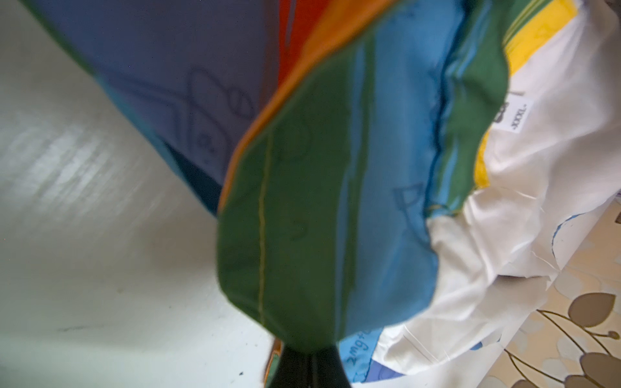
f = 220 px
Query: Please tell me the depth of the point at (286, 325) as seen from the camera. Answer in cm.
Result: approx. 7.6 cm
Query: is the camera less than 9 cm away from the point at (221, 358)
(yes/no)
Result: no
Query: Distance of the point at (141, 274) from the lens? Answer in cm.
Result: approx. 8.4 cm
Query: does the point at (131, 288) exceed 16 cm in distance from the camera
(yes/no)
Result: no
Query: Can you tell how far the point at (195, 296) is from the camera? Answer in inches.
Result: approx. 3.9 in
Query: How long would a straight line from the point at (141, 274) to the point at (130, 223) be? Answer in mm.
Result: approx. 21 mm
